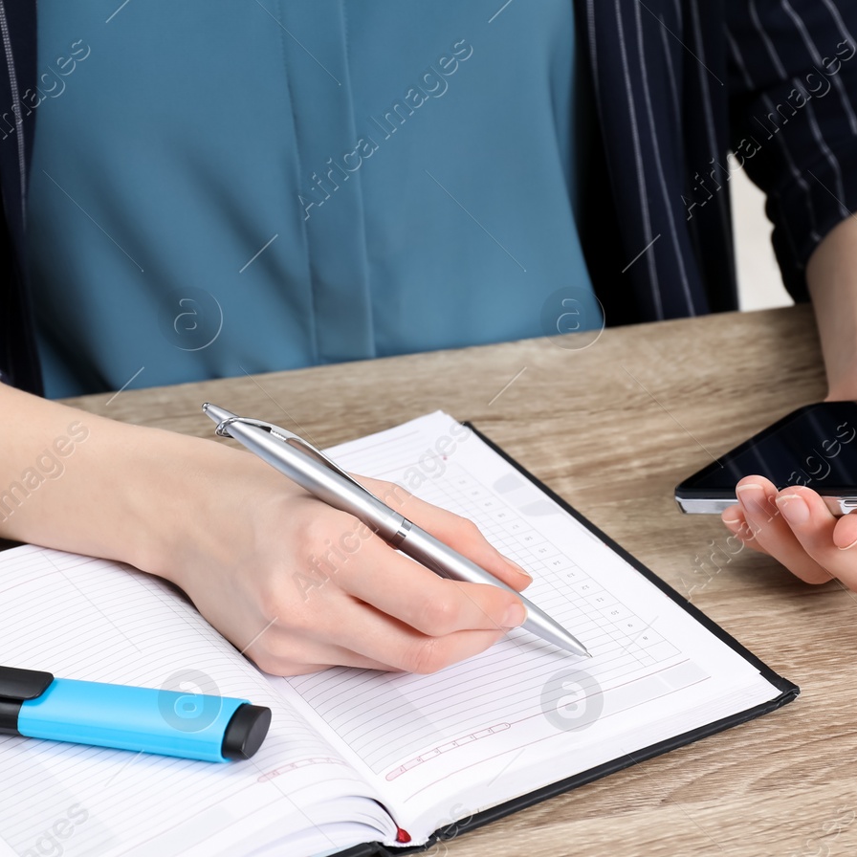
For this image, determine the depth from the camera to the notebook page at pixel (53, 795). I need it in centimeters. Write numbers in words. Forty-two centimetres
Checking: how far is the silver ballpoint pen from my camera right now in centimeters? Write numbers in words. Forty-seven centimetres
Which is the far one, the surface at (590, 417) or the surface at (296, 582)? The surface at (590, 417)
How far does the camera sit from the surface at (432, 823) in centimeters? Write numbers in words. Forty-three centimetres
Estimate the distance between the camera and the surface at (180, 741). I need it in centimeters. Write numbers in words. Forty-three centimetres
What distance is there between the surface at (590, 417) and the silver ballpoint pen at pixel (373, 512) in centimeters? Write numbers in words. Eighteen centimetres
